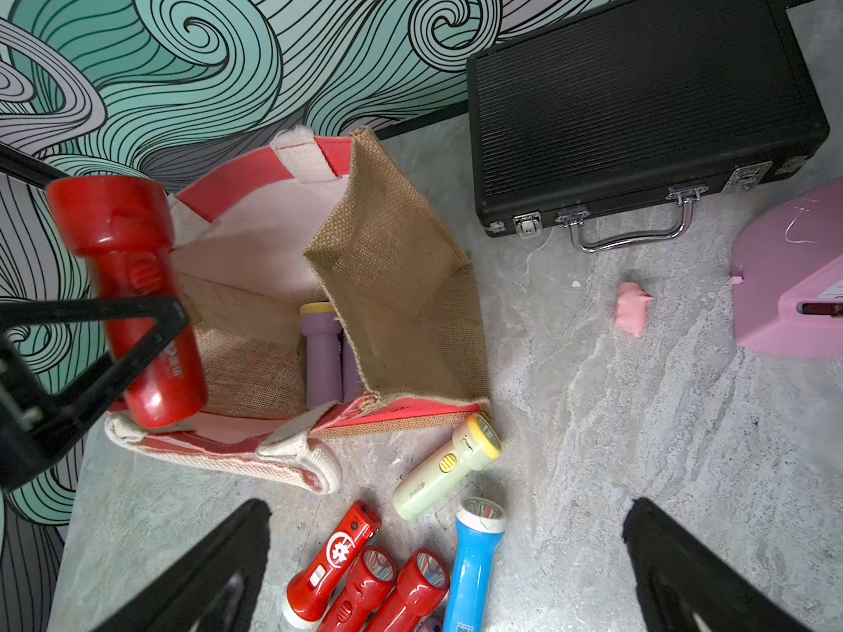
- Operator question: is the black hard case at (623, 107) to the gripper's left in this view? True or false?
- false
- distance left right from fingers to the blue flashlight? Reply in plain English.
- Compared with the fingertips, the blue flashlight sits off to the side by 0.038 m to the right.
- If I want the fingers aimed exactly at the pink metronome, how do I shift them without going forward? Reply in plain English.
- The planar move that aligns the end effector with the pink metronome is 0.251 m to the right and 0.013 m up.
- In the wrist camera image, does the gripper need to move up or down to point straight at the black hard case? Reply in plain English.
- In image space, the end effector points at the black hard case after moving up.
